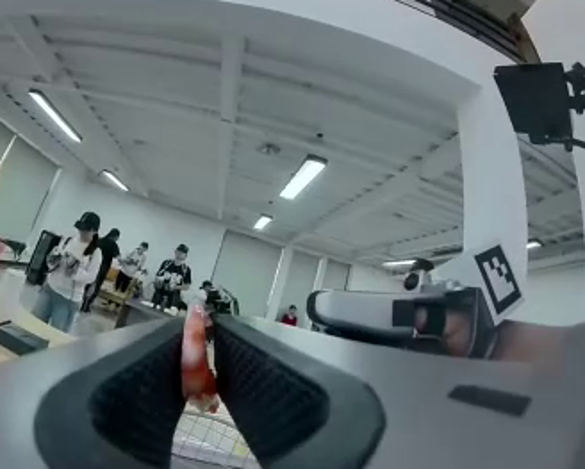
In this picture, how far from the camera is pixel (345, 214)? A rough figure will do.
160 in.

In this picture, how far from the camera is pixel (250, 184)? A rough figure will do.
159 in.

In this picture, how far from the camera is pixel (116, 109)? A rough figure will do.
96 in.

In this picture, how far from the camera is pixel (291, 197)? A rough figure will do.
133 in.

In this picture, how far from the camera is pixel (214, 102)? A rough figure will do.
87 in.

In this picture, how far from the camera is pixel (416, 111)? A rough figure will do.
77 in.

